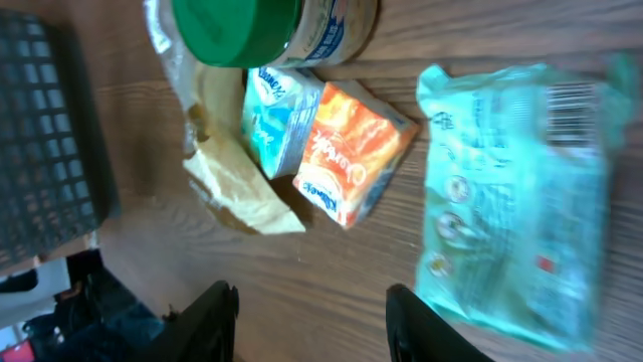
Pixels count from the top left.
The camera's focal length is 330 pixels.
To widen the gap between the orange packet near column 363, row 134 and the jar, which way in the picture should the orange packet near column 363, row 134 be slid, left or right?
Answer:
right
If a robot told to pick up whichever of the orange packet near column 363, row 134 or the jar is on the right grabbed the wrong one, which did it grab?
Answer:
the jar
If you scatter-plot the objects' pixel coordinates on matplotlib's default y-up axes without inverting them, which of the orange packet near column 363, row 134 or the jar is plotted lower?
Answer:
the jar
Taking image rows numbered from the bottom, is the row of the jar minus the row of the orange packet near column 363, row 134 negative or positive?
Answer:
positive
